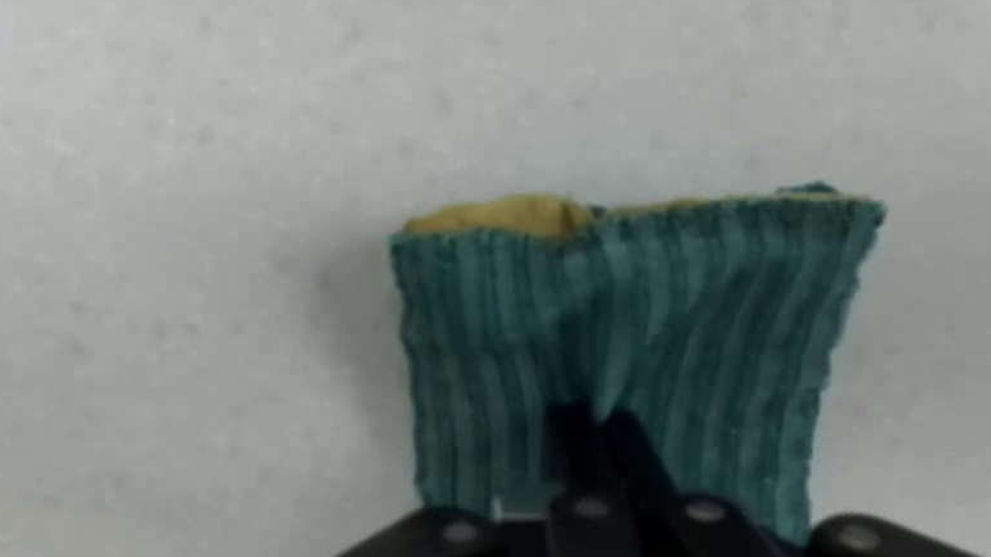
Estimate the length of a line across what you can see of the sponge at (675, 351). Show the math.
True span: about 7.3 cm
Edges: (400, 328), (828, 364)
Span in pixels = sqrt((828 - 400)^2 + (364 - 328)^2) = 430 px
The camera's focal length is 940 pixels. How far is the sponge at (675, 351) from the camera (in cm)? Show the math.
Depth = focal length * true span / span in pixels = 940 * 7.3 / 430 = 16.0 cm
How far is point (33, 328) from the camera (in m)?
0.185
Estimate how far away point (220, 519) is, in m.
0.194
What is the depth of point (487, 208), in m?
0.165
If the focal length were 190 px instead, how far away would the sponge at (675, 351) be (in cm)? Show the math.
Depth = focal length * true span / span in pixels = 190 * 7.3 / 430 = 3.2 cm
